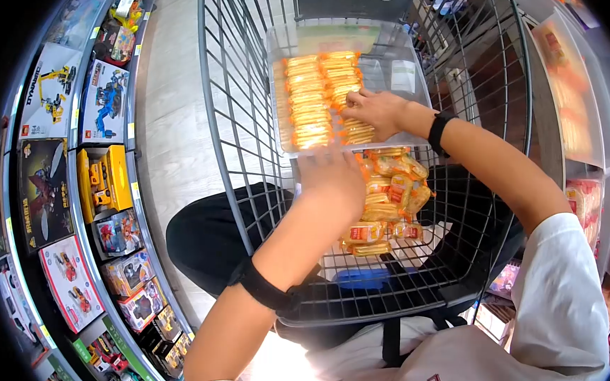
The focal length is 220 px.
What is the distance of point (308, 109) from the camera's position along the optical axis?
47.1 centimetres

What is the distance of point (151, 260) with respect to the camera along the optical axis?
919 mm

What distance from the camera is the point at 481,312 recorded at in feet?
1.674

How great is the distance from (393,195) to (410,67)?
0.369m

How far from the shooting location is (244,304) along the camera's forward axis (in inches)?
6.53

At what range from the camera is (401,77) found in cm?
49.4

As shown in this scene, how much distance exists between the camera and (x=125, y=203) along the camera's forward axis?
791 millimetres

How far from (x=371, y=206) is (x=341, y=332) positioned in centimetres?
25.8

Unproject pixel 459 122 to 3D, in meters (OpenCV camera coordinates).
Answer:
(0.210, -0.099, 0.235)

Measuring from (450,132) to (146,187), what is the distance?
1.386 m

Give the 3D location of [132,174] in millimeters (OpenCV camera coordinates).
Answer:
(-888, -102, 853)

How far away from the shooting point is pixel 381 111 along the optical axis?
1.210ft

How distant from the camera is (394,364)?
0.277m

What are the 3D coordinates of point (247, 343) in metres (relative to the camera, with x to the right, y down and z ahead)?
(-0.058, 0.141, 0.162)

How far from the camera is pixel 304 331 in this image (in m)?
0.344

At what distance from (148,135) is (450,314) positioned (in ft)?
4.966
